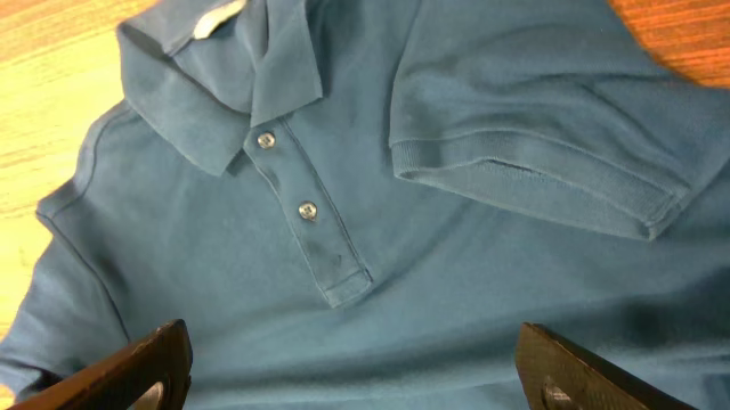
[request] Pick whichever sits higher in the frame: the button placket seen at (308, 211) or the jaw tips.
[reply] The button placket seen at (308, 211) is higher in the frame.
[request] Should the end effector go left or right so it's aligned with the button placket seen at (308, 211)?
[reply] Going by the photo, left.
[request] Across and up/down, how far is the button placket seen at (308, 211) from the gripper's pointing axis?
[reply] Go 39 mm left and 45 mm down.
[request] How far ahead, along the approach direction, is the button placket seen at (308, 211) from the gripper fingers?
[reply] 168 mm more.
